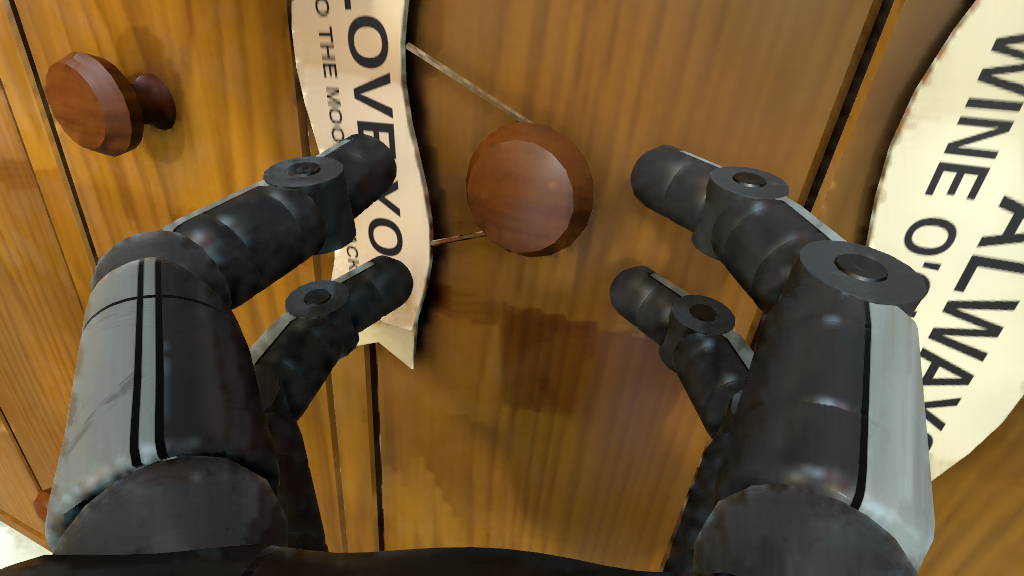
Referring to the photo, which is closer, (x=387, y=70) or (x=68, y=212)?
(x=387, y=70)

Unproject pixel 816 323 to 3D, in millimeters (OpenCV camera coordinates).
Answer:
(41, 5, 64)

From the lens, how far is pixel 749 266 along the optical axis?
0.089 m

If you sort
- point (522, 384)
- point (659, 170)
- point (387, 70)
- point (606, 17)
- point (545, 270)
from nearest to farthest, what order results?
point (659, 170)
point (606, 17)
point (387, 70)
point (545, 270)
point (522, 384)

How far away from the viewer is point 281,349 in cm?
10.9

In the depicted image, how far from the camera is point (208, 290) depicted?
0.070 meters

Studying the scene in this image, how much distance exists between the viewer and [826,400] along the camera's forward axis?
5.3 cm

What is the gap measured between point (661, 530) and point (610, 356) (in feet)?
0.326

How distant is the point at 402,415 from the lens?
273mm

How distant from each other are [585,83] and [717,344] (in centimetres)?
10.3

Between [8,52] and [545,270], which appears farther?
[8,52]

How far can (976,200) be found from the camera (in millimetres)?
132

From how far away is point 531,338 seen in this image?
0.220m

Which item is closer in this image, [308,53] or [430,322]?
[308,53]

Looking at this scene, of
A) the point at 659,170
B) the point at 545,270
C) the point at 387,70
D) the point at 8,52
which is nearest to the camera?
the point at 659,170

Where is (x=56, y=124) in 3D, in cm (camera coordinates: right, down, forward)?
(-27.0, -9.7, 28.4)

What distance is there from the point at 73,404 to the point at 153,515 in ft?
0.073

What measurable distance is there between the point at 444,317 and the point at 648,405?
103 millimetres

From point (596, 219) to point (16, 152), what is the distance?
1.246 ft

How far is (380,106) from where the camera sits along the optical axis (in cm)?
18.6

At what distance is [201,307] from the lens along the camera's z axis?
0.065 metres

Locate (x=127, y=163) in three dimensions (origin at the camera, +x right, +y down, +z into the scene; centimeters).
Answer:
(-22.0, -7.1, 27.4)

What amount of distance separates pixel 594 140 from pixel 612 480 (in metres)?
0.161
